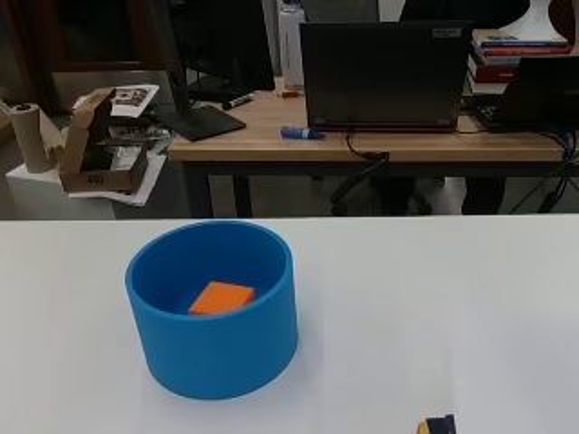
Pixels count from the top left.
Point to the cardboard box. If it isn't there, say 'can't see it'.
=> (x=100, y=150)
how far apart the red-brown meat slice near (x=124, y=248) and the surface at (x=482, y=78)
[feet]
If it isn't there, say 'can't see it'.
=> can't see it
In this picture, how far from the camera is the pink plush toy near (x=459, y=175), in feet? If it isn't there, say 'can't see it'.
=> can't see it
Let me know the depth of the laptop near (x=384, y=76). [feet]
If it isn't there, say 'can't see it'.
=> 4.2 ft.
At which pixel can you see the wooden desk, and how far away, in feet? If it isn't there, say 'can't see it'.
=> (x=362, y=143), 4.3 ft
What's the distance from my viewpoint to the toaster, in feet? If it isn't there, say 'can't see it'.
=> can't see it
